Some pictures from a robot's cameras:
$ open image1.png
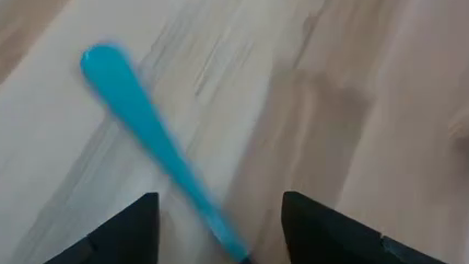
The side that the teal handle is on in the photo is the left.
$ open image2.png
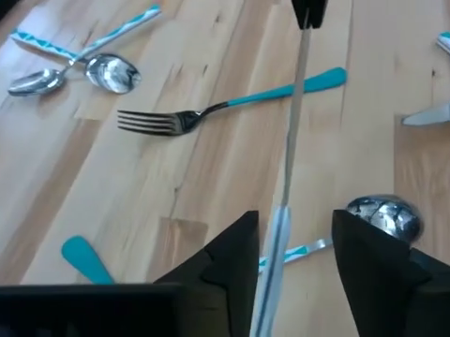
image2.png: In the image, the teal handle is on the left.
